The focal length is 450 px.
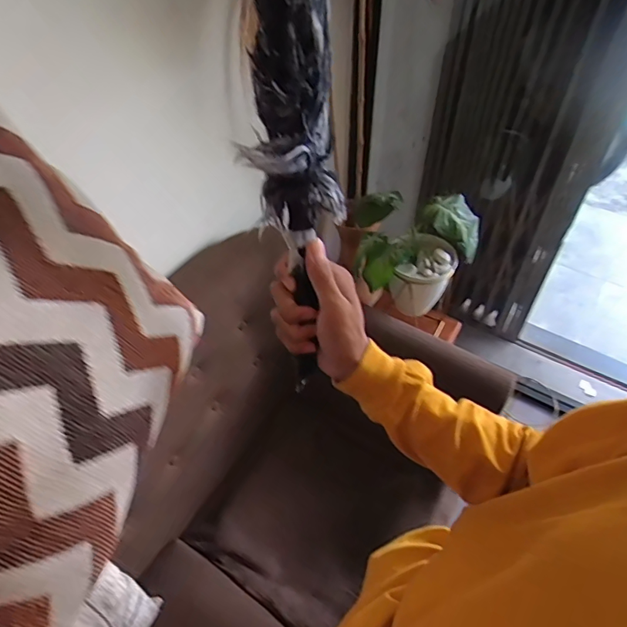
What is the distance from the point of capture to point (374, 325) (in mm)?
1062

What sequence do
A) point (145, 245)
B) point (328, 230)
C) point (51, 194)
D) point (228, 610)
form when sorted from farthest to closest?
point (328, 230)
point (145, 245)
point (228, 610)
point (51, 194)

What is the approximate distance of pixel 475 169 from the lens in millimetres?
1383

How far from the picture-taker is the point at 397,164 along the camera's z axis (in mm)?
1581

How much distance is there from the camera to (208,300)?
3.433 feet

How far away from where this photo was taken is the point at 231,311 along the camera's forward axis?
106.0cm

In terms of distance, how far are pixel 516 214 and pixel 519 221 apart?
0.03 metres

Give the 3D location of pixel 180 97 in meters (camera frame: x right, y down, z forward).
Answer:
(-0.272, -0.441, 0.919)

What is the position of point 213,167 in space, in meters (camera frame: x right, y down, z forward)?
(-0.225, -0.331, 1.019)

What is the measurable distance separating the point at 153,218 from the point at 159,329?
0.82 meters

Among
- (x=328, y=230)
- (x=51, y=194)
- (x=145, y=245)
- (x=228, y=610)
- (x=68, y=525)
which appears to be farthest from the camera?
(x=328, y=230)

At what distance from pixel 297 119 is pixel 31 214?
0.618 feet

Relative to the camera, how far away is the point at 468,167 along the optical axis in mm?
1382

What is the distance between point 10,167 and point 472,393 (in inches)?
39.23

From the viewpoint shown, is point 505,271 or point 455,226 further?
point 505,271

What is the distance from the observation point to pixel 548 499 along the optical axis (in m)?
0.32

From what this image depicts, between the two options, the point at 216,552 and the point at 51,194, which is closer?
the point at 51,194

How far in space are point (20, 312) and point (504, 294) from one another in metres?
1.79

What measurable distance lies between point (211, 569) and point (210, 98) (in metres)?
1.01

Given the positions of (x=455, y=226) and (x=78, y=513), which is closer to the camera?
(x=78, y=513)

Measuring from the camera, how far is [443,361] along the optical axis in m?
1.07

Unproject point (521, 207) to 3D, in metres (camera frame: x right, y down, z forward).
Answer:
(0.645, -0.328, 1.393)

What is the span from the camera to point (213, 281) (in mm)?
1037
